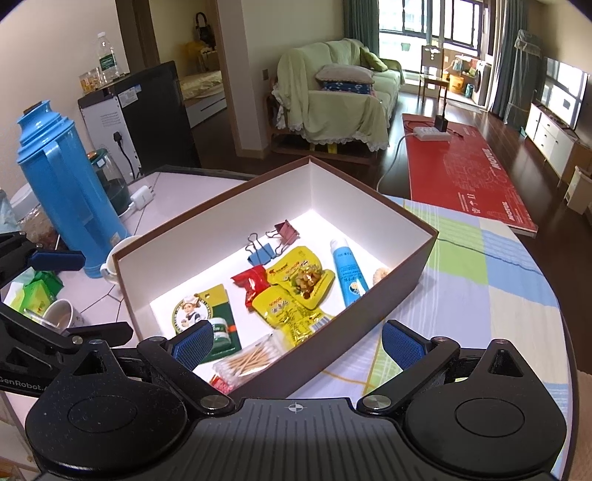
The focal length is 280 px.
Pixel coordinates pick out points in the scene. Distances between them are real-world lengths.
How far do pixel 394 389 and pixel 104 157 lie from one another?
0.689 metres

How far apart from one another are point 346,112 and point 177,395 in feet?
6.661

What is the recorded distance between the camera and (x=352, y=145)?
83.39 inches

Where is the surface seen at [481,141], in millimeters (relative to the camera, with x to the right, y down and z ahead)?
(824, -504, 949)

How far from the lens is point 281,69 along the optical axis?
1730mm

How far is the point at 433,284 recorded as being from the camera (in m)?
0.390

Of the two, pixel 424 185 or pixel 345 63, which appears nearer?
pixel 424 185

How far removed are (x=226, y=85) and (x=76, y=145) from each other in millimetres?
1879

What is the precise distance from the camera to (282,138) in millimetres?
2290

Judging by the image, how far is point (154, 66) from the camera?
698mm

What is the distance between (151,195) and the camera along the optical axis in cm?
60.2

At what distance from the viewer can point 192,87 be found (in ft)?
9.574

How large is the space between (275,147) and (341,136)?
0.625 metres

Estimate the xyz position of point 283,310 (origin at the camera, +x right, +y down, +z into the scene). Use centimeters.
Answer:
(-1.7, 7.3, 36.2)

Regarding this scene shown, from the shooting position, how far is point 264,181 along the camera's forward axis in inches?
16.16

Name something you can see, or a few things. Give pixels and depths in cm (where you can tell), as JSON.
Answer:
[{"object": "white charger", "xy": [142, 195], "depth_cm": 57.8}, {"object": "blue thermos", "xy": [62, 192], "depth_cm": 31.2}, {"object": "checked cloth", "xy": [481, 278], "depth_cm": 38.7}, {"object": "white cup", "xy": [110, 262]}, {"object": "mug", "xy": [62, 315], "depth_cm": 33.1}]

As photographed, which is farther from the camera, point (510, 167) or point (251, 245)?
point (510, 167)

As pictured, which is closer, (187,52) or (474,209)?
(474,209)
